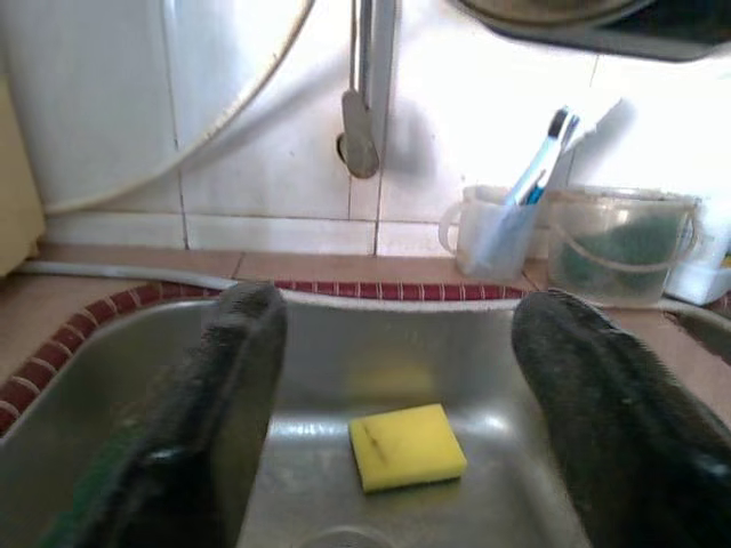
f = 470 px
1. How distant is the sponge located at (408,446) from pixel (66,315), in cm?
~29.4 centimeters
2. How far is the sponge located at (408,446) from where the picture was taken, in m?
~0.416 meters
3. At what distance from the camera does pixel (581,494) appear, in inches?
~2.9 inches
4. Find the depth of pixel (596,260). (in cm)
~38.0 centimeters
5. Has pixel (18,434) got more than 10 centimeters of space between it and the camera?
yes
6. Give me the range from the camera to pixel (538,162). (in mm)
~380 millimeters
